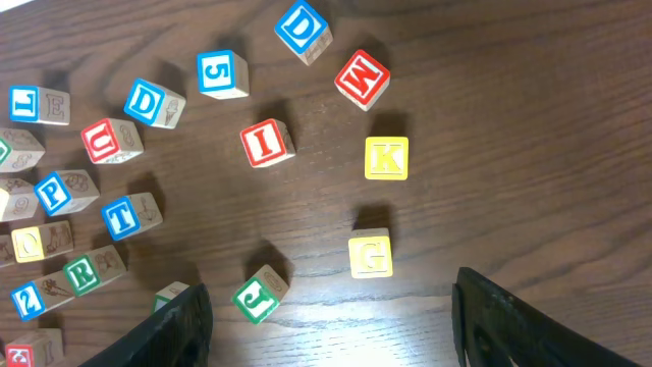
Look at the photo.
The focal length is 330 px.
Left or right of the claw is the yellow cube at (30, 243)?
left
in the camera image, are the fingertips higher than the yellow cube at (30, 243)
no
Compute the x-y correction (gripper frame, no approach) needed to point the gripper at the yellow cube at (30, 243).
left by 26.4 cm, down by 10.1 cm
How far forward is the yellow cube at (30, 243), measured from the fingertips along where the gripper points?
17.1 cm
